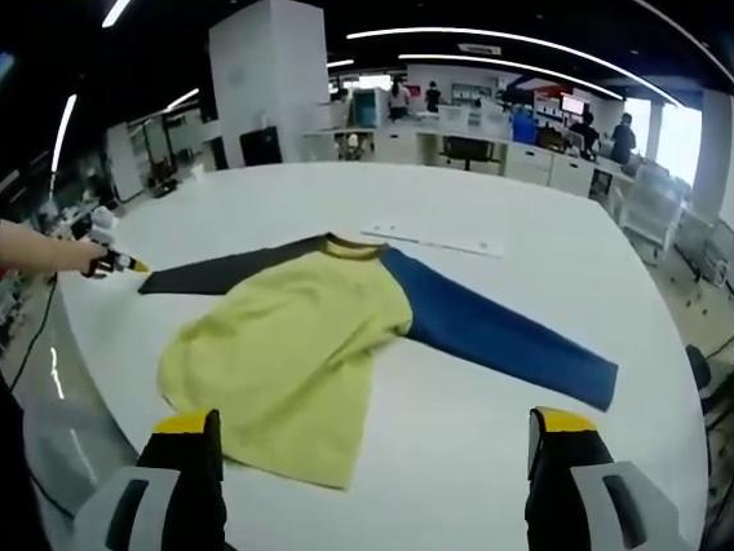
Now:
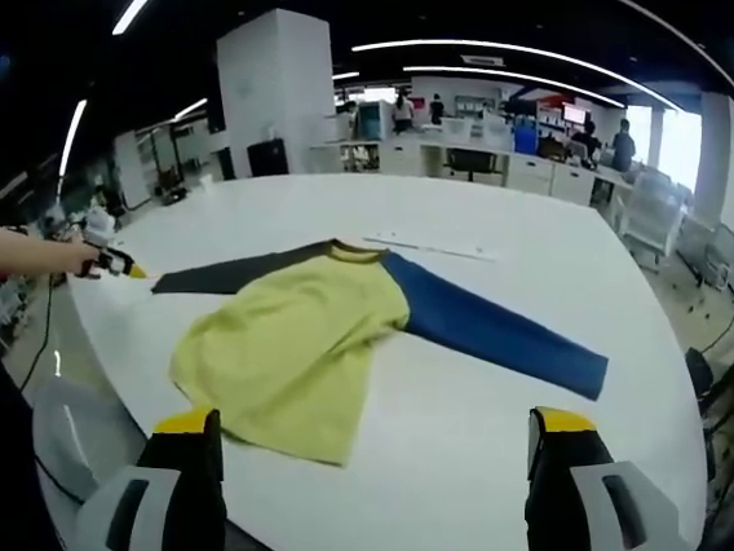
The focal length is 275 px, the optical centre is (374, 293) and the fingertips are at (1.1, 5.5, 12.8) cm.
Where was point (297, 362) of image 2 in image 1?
[292, 373]
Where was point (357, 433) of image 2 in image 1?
[358, 454]
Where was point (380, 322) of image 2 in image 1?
[381, 328]
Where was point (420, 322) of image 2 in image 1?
[423, 327]
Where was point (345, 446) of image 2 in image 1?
[346, 468]
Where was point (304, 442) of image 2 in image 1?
[301, 464]
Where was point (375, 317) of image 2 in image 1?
[375, 322]
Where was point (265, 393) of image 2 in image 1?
[258, 407]
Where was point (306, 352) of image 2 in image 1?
[302, 361]
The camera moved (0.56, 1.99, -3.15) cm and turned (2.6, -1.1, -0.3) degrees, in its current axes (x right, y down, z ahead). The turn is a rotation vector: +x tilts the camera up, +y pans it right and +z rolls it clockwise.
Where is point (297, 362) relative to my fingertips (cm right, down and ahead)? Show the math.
In image 1: (292, 373)
Lens distortion: small
Corrected for the turn = (292, 373) rotated by (-2.6, 1.1, 0.3) degrees = (296, 386)
Disparity in y = 386 - 362 = 24 px
Pixels from centre = 386 - 293 = 93 px
Depth = (focal length * move down - pixels from centre * move ahead) / disparity = (275 * 1.99 - 93 * (-3.15)) / 24 = (547.25 - (-292.95)) / 24 = 840.2 / 24 = 35.0 cm
Right of the camera: about -10.3 cm
Down from the camera: about 9.3 cm
Offset = (right, down, depth) - fingertips = (-10.3, 9.3, 35.0) - (1.1, 5.5, 12.8) = (-11.4, 3.8, 22.2) cm
Between the fingers? no
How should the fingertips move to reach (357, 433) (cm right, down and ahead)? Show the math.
In image 1: (358, 454)
Lens distortion: too large to triangulate
Depth by eye: about 26.8 cm
Right of the camera: about -1.9 cm
Down from the camera: about 15.2 cm
Offset = (right, down, depth) - fingertips = (-1.9, 15.2, 26.8) - (1.1, 5.5, 12.8) = (-3.0, 9.7, 14.0) cm
Between the fingers? no
